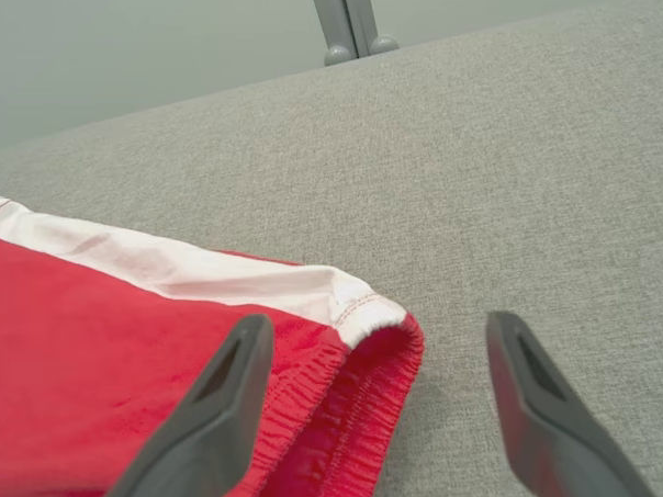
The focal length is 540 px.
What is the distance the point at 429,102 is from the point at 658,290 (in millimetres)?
188

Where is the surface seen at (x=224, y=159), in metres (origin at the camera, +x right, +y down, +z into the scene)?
(-0.069, -0.057, 0.360)

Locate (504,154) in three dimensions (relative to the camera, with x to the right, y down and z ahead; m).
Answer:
(0.093, -0.050, 0.289)

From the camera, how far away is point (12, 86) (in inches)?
33.00

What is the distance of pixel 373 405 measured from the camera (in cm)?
18.4

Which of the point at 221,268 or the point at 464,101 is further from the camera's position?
the point at 464,101

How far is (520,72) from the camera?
13.68 inches

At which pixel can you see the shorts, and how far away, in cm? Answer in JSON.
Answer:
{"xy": [20, 385], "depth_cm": 25.4}

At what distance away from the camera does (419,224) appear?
0.267 m

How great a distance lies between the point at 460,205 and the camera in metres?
0.268

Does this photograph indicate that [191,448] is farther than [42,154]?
No

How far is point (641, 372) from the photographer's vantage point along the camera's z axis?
18.8 centimetres

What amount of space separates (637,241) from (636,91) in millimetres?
120

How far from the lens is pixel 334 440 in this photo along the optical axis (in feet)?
0.581

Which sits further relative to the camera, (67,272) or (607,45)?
(607,45)

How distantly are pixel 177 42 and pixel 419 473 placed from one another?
74.1 cm

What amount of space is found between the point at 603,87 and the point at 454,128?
3.48 inches

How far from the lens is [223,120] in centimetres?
41.6
